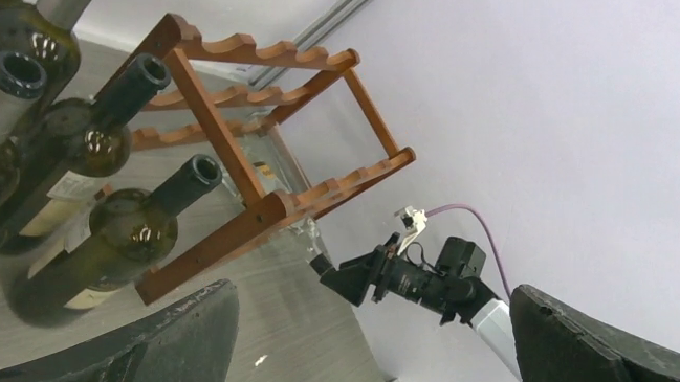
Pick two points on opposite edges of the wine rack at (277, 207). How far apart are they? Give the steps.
Real size: about 23.5 cm
Edge pixels: (172, 14), (279, 228)
Apparent size = sqrt((279 - 172)^2 + (228 - 14)^2) = 239 px
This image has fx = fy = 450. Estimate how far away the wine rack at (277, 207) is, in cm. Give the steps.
Depth = focal length * real size / apparent size = 450 * 23.5 / 239 = 44.2 cm
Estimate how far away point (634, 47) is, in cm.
70.1
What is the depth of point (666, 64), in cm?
68.4
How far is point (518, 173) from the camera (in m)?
0.800
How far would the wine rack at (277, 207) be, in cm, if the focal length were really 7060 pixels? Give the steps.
Depth = focal length * real size / apparent size = 7060 * 23.5 / 239 = 694.2 cm
